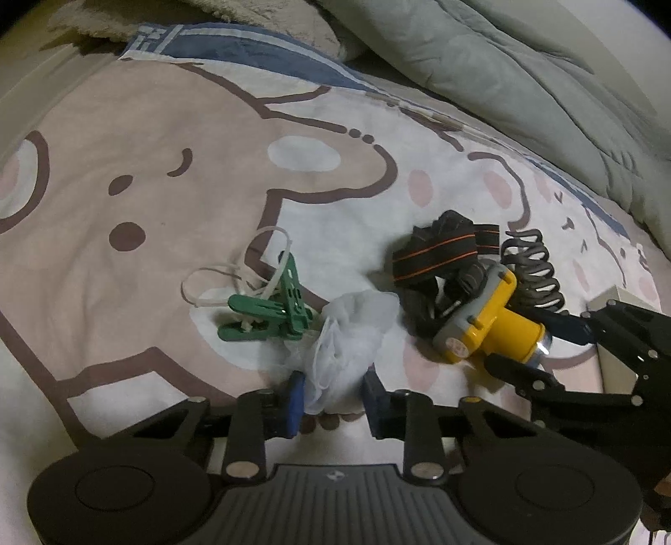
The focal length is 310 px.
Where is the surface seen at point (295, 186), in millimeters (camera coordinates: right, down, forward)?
(-32, -98, 241)

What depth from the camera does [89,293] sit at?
142 millimetres

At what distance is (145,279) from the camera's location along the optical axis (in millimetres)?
162

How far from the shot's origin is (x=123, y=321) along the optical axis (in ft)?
0.482

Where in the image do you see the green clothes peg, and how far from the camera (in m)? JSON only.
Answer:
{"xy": [268, 312], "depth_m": 0.167}

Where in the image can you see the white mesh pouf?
(348, 331)

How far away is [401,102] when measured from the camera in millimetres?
307

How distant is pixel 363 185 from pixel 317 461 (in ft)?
0.734

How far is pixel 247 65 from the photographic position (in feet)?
0.914

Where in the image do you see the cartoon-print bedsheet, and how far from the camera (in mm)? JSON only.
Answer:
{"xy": [167, 138], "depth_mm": 212}

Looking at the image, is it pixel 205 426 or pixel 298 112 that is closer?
pixel 205 426

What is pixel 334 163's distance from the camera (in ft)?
0.866

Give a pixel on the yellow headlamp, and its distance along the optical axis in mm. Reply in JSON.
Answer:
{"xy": [490, 325], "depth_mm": 191}

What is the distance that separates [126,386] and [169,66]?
33.7 cm

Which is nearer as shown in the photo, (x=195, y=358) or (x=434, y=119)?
(x=195, y=358)

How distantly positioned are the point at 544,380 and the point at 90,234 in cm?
29.3

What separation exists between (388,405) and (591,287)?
0.400 meters

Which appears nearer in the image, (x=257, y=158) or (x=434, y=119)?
(x=257, y=158)

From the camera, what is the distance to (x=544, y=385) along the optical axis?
0.147m

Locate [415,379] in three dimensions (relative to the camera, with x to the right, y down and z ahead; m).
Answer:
(0.054, 0.048, 0.201)

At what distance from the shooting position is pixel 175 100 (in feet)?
0.744
